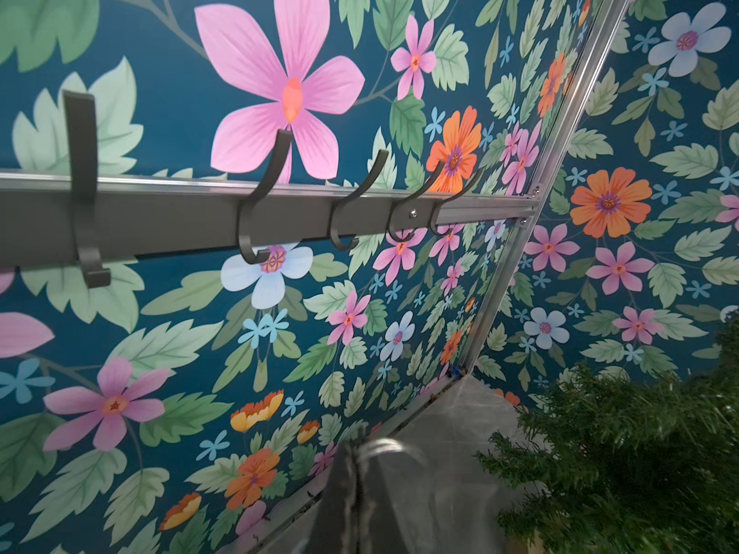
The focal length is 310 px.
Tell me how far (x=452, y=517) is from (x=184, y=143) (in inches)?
21.70

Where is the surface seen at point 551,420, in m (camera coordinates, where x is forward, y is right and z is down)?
(0.374, 0.216, 0.160)

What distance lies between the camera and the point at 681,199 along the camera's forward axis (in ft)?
1.78

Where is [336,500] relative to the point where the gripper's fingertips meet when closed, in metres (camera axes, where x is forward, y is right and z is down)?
(-0.026, -0.005, -0.004)

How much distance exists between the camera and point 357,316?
0.40 meters

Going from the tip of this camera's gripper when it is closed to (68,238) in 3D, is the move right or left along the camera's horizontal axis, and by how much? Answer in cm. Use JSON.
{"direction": "left", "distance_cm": 13.2}

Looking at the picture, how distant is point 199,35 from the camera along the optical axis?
0.17 metres

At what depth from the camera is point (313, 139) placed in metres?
0.24

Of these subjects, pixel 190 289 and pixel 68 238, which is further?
pixel 190 289

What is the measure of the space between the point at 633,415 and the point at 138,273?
424 millimetres

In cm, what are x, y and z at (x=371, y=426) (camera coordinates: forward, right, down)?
(56.9, 0.2, 25.8)

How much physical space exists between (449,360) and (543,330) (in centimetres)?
22.3

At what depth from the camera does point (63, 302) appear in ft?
0.57

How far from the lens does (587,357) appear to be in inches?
26.55

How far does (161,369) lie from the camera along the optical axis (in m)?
0.24

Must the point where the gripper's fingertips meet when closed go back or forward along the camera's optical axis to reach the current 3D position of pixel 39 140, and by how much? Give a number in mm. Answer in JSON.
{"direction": "forward", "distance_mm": 46}

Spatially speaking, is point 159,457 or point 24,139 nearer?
point 24,139

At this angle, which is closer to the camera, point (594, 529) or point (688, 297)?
point (594, 529)

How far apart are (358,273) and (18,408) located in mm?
283

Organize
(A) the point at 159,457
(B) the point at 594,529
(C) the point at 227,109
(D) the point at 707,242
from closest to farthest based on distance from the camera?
(C) the point at 227,109 < (A) the point at 159,457 < (B) the point at 594,529 < (D) the point at 707,242

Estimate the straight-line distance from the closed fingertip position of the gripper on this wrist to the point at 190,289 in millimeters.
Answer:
191

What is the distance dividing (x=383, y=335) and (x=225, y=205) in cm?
33.7

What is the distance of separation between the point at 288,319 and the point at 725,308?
0.71 meters

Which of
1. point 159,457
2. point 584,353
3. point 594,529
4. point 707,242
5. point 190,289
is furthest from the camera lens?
point 584,353

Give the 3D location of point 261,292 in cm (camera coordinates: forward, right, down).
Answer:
(27.5, -9.7, 1.3)

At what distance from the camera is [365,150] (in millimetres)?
287

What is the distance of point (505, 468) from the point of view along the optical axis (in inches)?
14.75
